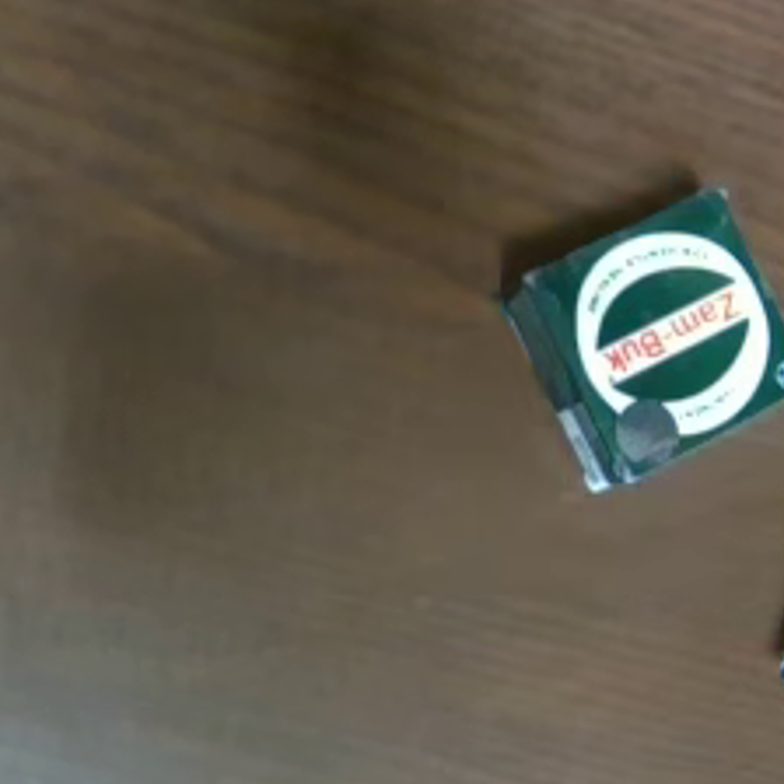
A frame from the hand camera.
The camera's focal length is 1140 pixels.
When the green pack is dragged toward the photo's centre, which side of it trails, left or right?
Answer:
right
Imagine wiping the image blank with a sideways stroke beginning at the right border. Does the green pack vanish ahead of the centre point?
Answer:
yes
